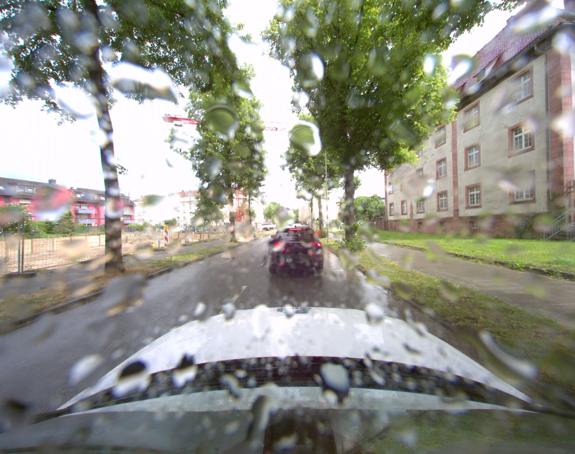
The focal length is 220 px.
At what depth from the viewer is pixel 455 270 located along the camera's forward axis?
631 cm

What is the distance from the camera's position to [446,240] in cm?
1275

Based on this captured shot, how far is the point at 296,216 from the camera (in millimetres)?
41372

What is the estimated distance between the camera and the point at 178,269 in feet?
28.3

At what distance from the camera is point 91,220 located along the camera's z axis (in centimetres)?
5887

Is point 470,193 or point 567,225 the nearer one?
point 567,225

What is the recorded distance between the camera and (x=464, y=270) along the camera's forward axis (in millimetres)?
6154

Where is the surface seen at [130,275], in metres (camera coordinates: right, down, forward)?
(-4.90, 1.51, 6.56)

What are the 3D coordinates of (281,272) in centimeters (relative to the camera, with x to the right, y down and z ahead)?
(-29, 139, 638)

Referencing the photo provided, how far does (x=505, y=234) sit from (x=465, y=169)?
6531 mm

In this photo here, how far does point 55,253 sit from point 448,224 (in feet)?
189

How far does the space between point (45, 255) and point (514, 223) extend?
5484cm

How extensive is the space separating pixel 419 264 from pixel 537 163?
1353 cm

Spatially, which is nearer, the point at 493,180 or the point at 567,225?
the point at 567,225

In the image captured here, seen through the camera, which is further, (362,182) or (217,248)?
(362,182)

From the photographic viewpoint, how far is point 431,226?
2375 cm

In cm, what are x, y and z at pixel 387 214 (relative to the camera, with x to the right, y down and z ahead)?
(1551, -176, 3489)

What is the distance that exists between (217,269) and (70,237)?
52.1 metres

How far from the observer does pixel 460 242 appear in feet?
37.6

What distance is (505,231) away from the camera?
609 inches

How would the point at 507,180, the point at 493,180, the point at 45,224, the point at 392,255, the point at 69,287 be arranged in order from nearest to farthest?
1. the point at 69,287
2. the point at 392,255
3. the point at 507,180
4. the point at 493,180
5. the point at 45,224

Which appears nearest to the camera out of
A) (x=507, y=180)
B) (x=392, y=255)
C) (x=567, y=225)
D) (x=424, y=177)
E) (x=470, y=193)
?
(x=392, y=255)

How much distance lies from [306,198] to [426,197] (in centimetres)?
1642
